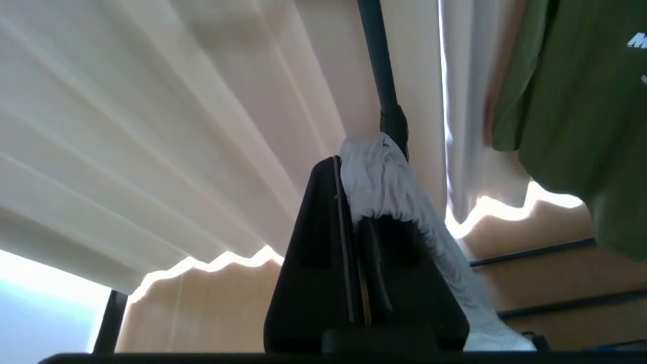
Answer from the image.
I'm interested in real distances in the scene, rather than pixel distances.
measured distance point [407, 92] to point [369, 157]:
0.610 m
nearer the camera, point [114, 194] or point [457, 39]:
Point [457, 39]
point [20, 285] distance from lens:
1.101 m
range to point [218, 292]:
1.334 m
farther from lens, point [144, 261] or point [407, 92]:
Point [144, 261]
